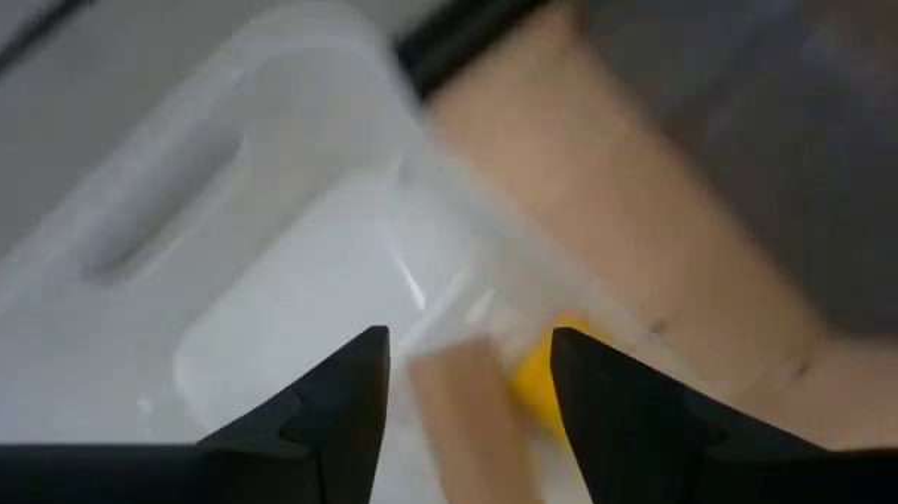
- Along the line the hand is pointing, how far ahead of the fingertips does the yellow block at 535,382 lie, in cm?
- The yellow block at 535,382 is 3 centimetres ahead.
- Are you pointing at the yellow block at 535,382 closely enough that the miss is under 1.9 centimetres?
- no
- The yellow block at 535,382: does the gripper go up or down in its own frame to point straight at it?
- You'd move down.
